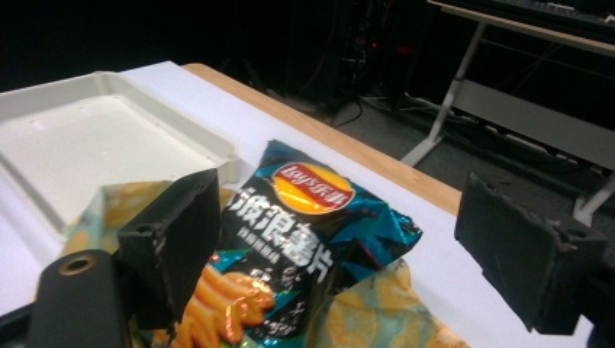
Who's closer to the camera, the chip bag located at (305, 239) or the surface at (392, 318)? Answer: the chip bag located at (305, 239)
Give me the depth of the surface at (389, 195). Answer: ~42.7 centimetres
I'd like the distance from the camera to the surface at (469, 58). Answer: ~141.6 centimetres
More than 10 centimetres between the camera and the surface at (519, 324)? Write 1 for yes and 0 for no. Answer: 1
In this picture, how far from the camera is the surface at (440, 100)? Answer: ~197.8 centimetres
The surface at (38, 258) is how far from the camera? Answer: ~29.4 centimetres
